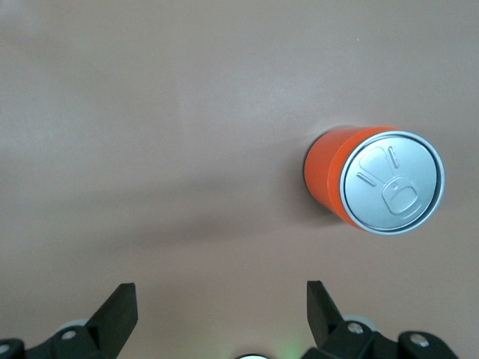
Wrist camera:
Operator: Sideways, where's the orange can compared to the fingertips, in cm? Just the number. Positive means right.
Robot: 22.3
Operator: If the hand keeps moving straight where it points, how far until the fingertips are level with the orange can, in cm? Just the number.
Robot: 28.2
